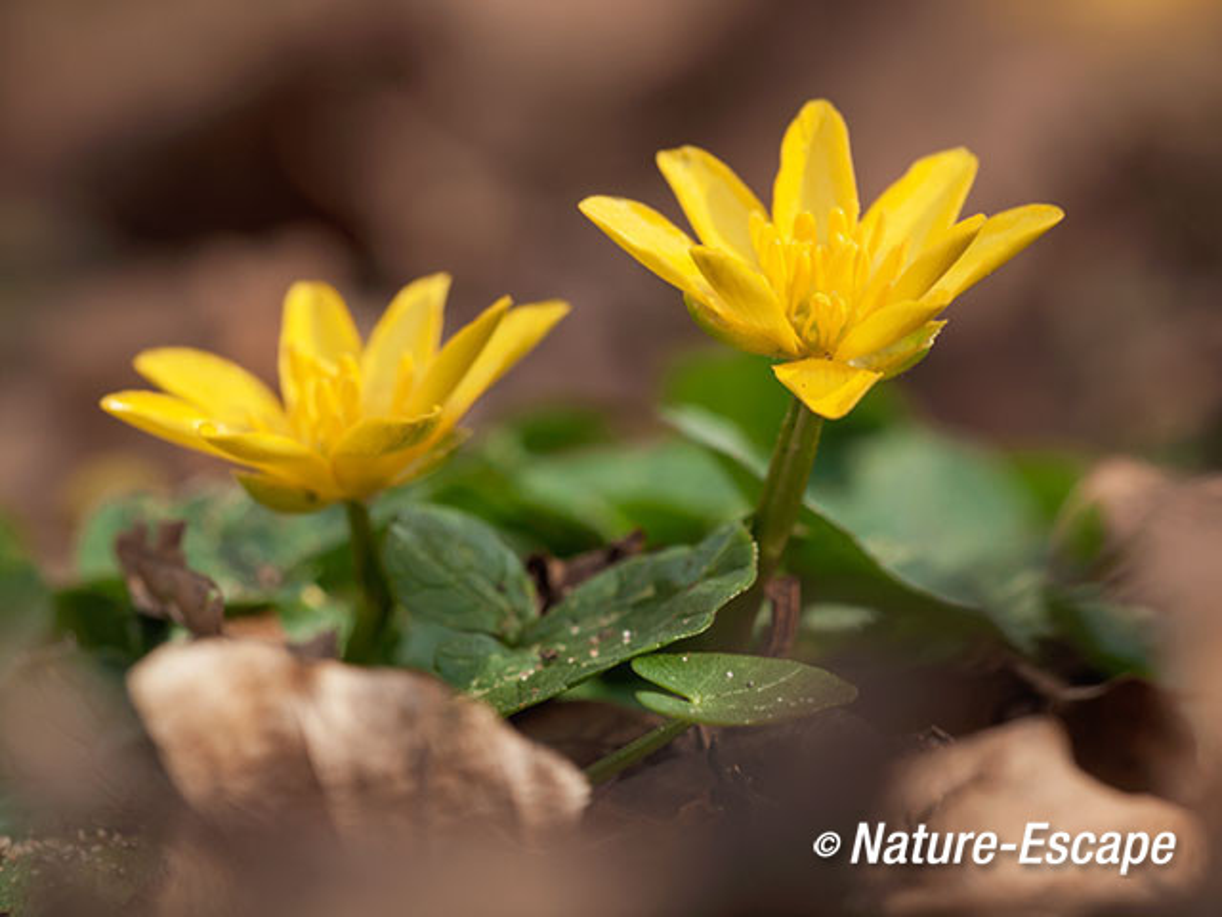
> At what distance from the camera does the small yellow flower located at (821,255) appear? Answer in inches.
4.4
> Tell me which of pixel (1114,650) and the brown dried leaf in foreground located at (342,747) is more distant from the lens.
pixel (1114,650)
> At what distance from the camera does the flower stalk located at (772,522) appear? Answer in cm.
11.8
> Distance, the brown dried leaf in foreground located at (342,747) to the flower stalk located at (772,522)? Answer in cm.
3.2
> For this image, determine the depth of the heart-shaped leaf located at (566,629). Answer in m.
0.118
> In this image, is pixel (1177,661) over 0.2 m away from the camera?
No.
